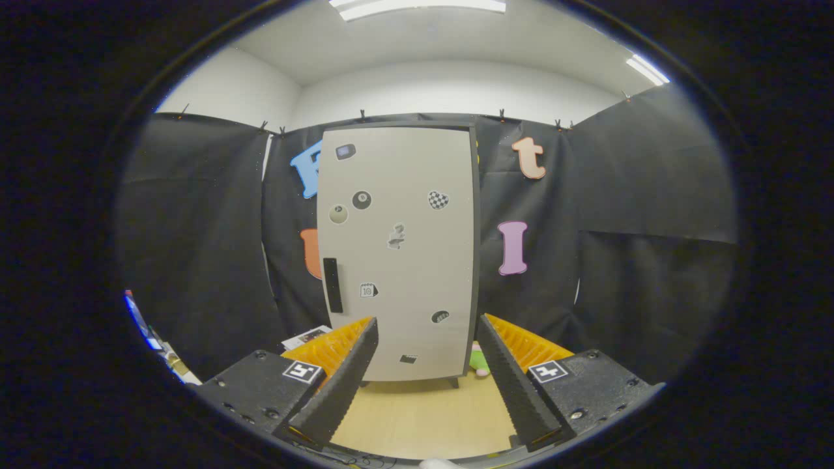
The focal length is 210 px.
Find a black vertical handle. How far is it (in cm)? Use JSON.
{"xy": [333, 285], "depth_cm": 47.4}
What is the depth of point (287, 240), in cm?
109.7
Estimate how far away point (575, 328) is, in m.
0.822
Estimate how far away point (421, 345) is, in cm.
52.8
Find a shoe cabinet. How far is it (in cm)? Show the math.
Pixel: (401, 250)
Edge pixels: (319, 251), (475, 253)
Apparent size = sqrt((475 - 319)^2 + (253 - 251)^2) = 156 px
Actual size ≈ 37.7 cm
Depth = focal length * actual size / apparent size = 210 * 37.7 / 156 = 50.8 cm
